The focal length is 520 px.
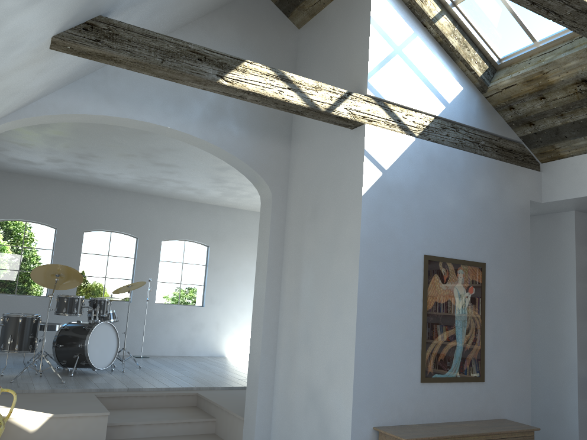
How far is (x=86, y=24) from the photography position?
3290 mm

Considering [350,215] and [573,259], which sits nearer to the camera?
[350,215]

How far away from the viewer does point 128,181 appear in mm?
8778

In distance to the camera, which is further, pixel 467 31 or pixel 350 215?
pixel 467 31

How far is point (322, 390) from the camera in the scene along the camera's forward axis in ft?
14.1

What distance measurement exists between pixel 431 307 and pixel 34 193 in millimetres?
7210

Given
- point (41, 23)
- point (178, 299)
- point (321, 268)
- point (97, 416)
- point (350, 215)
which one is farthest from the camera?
point (178, 299)

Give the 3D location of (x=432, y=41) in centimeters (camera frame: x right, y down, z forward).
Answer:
(125, -162, 476)

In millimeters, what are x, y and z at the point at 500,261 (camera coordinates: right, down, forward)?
(1930, 388, 4892)

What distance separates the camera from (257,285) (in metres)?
5.25

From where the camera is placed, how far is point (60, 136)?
6484 mm

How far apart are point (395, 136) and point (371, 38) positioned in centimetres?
84

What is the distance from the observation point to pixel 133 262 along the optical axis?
9639 millimetres

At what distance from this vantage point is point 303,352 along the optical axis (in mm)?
4631

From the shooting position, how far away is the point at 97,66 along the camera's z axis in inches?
174

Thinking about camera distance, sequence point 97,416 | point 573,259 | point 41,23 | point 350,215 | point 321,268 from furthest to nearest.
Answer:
point 573,259
point 97,416
point 321,268
point 350,215
point 41,23

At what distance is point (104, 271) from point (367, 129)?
6675mm

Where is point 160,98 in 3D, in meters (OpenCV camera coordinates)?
(-1.21, -1.11, 4.77)

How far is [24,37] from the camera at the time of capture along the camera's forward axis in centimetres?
294

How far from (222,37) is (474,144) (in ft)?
8.61

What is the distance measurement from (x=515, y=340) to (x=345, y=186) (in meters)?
2.19

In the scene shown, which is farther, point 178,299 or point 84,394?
point 178,299

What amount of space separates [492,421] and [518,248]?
162cm
